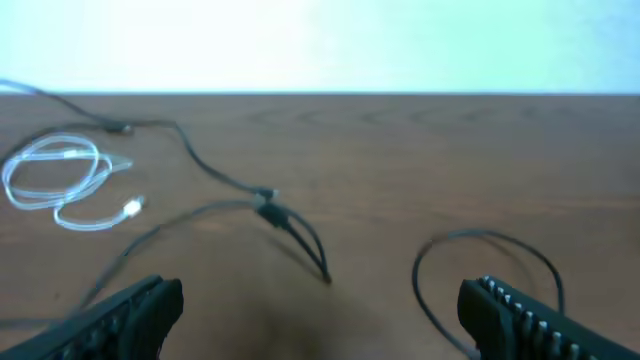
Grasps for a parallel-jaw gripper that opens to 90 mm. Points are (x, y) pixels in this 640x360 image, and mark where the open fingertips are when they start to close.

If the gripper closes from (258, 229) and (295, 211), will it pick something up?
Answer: Yes

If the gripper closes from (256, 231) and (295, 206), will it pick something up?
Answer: Yes

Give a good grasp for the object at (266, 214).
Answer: [[257, 225], [291, 208]]

